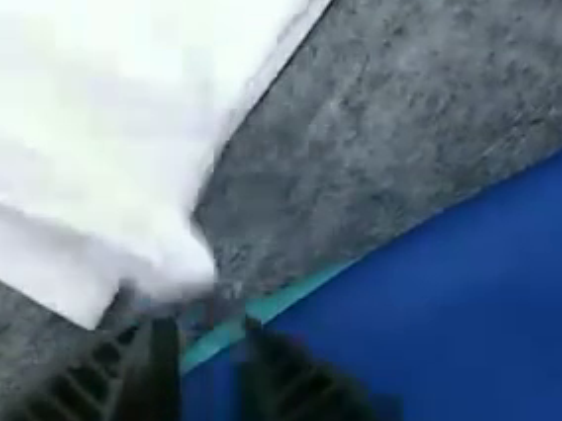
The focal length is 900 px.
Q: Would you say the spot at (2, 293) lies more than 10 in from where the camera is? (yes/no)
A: No
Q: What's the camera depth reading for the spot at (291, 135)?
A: 6.2 in
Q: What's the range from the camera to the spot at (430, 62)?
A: 6.3 in
